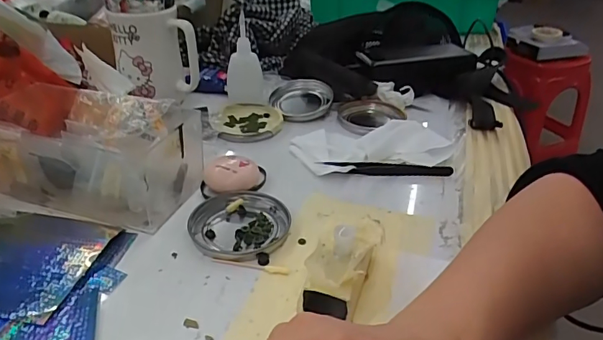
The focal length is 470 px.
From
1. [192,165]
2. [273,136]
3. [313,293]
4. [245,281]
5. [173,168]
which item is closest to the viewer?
[313,293]

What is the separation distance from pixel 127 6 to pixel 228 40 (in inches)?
7.30

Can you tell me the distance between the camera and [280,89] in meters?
0.59

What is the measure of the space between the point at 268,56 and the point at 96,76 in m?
0.25

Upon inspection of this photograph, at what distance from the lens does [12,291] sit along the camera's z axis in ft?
1.02

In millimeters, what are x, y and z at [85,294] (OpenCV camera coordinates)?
(-145, 83, 314)

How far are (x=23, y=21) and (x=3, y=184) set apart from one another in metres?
0.15

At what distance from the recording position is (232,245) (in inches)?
14.31

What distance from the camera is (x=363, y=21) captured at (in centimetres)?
70.7

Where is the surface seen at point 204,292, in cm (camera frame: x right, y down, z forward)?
(-6.6, 8.4, 32.1)

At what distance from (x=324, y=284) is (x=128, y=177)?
0.17 meters

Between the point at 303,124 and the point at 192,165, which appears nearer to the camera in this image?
the point at 192,165

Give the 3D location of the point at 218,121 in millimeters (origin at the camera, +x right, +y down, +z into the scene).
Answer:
(-95, -56, 537)

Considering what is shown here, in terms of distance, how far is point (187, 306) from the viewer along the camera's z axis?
0.31 meters

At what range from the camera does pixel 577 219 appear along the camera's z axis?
0.937ft

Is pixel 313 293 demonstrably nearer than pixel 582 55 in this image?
Yes

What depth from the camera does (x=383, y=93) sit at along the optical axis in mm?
583

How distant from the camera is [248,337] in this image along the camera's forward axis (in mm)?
290

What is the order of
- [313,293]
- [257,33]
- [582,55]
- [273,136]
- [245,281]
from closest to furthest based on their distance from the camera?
[313,293], [245,281], [273,136], [257,33], [582,55]

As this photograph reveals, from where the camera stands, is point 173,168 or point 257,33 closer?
point 173,168

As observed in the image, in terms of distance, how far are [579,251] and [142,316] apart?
0.27 m

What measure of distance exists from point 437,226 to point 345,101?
0.25 m

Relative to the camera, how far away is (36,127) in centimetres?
45.2
